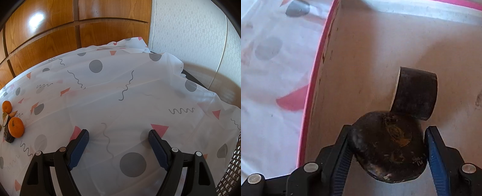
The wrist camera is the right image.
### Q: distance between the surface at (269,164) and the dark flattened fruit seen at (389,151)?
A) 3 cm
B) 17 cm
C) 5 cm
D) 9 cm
D

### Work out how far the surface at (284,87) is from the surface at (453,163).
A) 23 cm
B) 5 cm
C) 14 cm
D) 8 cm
C

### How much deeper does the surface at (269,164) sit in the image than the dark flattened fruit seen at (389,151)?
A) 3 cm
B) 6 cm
A

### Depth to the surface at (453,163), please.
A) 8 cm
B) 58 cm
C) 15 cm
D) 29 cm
A

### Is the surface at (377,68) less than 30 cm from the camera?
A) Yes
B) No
A

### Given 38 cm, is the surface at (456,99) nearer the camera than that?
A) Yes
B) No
A

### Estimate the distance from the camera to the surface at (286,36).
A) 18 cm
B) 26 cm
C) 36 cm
A

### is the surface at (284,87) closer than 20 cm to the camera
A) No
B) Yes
B

